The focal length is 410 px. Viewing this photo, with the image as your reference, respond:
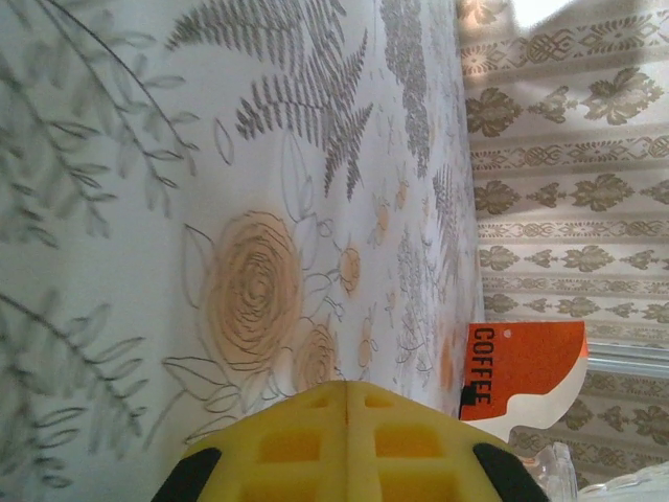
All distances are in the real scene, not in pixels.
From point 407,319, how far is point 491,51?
1.169 feet

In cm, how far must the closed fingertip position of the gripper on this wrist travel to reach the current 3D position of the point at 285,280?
3.5

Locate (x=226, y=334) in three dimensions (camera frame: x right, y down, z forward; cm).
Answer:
(-2.4, 1.8, 8.8)

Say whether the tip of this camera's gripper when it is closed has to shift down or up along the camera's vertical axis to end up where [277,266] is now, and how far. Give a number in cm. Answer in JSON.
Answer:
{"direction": "up", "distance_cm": 3.1}

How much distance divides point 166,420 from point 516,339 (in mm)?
474

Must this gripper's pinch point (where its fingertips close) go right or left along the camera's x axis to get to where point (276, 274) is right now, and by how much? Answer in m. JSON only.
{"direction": "left", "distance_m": 0.018}

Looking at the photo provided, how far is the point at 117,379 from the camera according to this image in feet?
0.209

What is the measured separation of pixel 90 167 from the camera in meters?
0.059

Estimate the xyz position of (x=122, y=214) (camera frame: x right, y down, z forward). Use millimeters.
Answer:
(-34, -6, 64)

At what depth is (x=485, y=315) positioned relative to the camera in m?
0.841

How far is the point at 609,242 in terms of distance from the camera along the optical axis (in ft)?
1.981

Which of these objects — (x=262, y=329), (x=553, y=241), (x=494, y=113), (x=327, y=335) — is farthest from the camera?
(x=553, y=241)

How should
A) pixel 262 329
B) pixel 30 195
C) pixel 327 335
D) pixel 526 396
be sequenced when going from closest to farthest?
pixel 30 195 → pixel 262 329 → pixel 327 335 → pixel 526 396

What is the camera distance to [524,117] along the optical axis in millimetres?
490

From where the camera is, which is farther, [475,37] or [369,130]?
[475,37]

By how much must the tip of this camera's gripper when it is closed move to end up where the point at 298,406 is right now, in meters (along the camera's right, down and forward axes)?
(-0.009, -0.005, -0.017)

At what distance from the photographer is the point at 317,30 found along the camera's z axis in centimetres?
12.3

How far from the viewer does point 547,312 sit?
2.548 ft

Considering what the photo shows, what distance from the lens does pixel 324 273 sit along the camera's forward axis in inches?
5.16

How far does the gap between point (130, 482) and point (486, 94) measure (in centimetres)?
51.5

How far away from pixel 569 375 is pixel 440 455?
0.440 metres

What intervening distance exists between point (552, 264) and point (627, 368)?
0.316 meters

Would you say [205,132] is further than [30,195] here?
Yes

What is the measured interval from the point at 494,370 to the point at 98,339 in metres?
0.470

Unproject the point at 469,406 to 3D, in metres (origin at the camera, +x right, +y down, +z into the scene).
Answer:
(0.146, 0.172, 0.450)

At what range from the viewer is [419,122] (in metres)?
0.251

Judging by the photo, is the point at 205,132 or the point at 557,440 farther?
the point at 557,440
